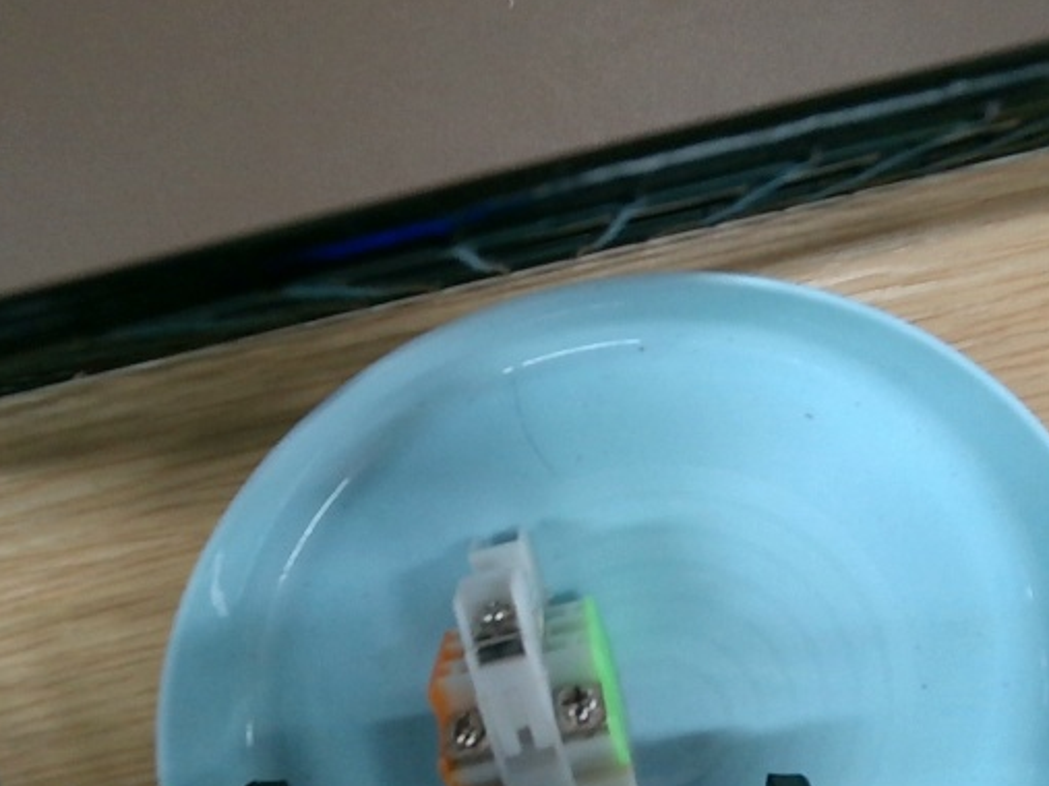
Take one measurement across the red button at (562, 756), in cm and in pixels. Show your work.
Real size ~ 3.1 cm
Opposite edges: (443, 782), (627, 743)
Size in pixels = sqrt((627 - 443)**2 + (782 - 743)**2) = 188 px
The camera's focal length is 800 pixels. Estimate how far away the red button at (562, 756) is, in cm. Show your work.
Depth = focal length * real size / size in pixels = 800 * 3.1 / 188 = 13.2 cm
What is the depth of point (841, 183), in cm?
13.2
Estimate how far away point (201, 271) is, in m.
0.107
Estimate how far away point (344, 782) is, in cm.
16.6
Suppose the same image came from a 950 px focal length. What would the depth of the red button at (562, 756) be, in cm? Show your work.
Depth = focal length * real size / size in pixels = 950 * 3.1 / 188 = 15.7 cm
